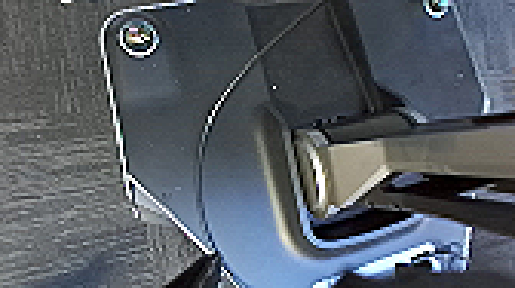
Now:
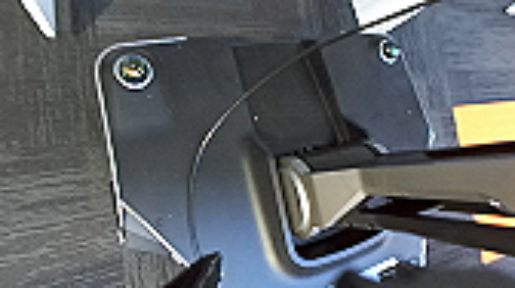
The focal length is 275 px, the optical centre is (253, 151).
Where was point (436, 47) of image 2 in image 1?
out of view
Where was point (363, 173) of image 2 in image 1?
[388, 145]
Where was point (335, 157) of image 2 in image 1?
[360, 128]
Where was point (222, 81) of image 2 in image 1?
[234, 45]
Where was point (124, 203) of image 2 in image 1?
[130, 177]
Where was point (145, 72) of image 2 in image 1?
[151, 38]
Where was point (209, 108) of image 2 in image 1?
[220, 76]
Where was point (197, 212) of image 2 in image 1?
[206, 188]
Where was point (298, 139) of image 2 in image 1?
[321, 109]
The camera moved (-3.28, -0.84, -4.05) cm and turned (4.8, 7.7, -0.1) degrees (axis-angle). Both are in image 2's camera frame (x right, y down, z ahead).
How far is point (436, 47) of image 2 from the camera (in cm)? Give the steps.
Match in image 1: out of view, so can't triangulate
Depth by eye ≈ 109.7 cm
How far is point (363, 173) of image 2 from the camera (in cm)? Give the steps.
Match in image 1: (388, 145)
Lens distortion: small
Without the rotation = (388, 145) rotated by (-4.8, -7.7, 0.1) degrees = (345, 168)
Shift in x = 345 − 363 = -18 px
Pixels from centre = 345 − 253 = 92 px
Depth = (focal length × move right − pixels from centre × move ahead) / shift = (275 × (-3.28) − 92 × (-4.05)) / (-18) = (-902 − (-372.6)) / (-18) = -529.4 / (-18) = 29.4 cm
